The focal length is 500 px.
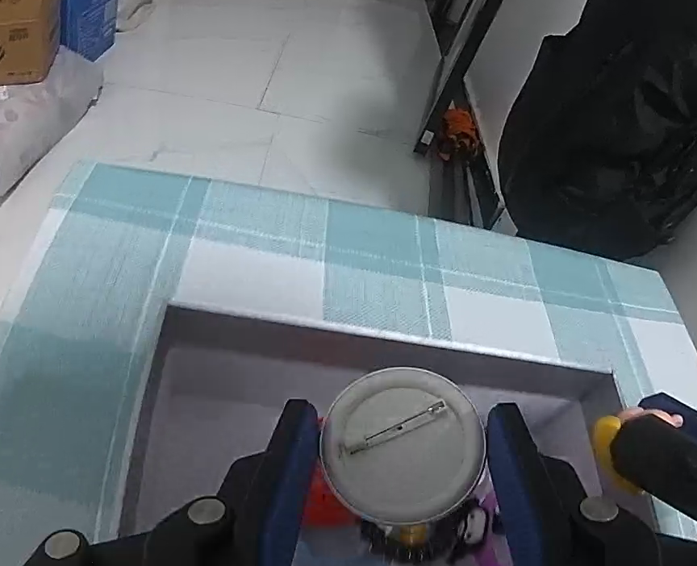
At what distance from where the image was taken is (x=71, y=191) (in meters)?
0.249

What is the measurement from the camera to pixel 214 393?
0.194m

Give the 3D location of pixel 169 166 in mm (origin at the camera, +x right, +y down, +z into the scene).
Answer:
(-348, -224, 901)

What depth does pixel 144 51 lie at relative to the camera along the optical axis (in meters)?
1.159

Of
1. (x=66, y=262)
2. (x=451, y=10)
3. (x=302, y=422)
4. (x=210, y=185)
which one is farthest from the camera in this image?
(x=451, y=10)

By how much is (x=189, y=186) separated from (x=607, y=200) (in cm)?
40.9

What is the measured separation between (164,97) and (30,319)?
3.281ft

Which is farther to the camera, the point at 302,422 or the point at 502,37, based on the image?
the point at 502,37

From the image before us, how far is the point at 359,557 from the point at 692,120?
45.5 cm

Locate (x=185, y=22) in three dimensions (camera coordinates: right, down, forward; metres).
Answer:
(-0.515, -0.796, 1.322)

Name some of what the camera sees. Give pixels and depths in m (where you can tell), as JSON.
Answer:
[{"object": "red badge", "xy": [324, 505]}, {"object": "round silver pin badge", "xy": [405, 444], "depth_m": 0.119}, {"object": "grey open box", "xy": [385, 334]}, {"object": "black bag", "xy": [651, 93], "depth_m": 0.380}, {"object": "teal checked tablecloth", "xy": [94, 311], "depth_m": 0.209}]

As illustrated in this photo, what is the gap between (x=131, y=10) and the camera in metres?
1.191

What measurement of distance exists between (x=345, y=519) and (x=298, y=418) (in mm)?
76

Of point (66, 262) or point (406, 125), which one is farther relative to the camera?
point (406, 125)

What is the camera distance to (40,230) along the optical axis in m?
0.226

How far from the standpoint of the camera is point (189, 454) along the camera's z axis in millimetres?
181

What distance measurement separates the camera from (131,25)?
121.5 centimetres

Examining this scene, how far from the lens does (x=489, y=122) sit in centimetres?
112.7
